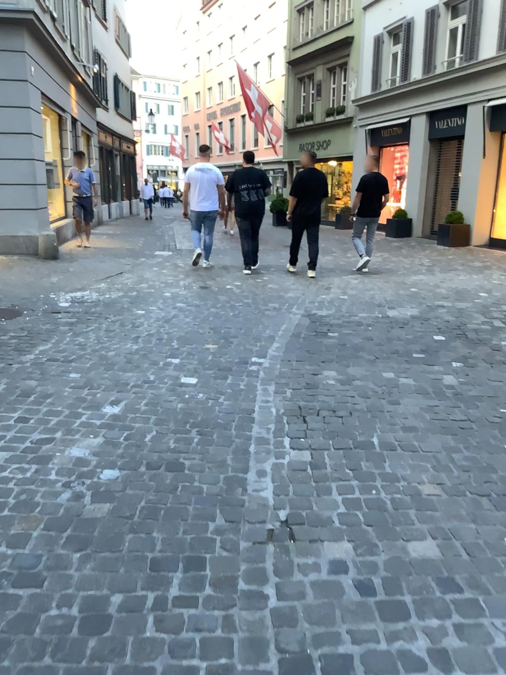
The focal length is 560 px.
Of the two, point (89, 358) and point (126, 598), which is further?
point (89, 358)

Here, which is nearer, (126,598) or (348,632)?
(348,632)

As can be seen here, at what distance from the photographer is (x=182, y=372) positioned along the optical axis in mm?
3889

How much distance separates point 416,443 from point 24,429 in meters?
1.99

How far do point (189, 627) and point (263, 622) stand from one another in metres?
0.22

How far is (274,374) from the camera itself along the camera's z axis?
3.92 metres

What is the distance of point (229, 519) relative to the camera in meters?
2.19

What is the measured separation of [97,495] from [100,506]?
0.08 metres

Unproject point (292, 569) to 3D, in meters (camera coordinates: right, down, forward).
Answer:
(0.14, 0.81, 1.90)

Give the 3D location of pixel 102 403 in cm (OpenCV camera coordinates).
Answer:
(-86, 42, 325)

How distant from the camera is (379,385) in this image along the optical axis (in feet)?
12.1

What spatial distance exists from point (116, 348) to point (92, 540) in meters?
2.47

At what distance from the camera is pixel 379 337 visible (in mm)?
4773

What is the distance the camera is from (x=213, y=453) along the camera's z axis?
8.98 ft

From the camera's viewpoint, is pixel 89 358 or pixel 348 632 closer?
pixel 348 632

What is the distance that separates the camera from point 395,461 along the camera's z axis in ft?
8.71

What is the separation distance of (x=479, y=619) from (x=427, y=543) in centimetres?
38

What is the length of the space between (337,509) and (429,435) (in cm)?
91

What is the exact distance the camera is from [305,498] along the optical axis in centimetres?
235

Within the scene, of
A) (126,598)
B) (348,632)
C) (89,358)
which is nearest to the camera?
(348,632)

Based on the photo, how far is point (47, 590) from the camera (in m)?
1.75

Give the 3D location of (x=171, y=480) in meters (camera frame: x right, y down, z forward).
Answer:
(-0.35, 0.65, 2.46)

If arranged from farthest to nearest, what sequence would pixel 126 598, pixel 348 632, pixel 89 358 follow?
pixel 89 358
pixel 126 598
pixel 348 632
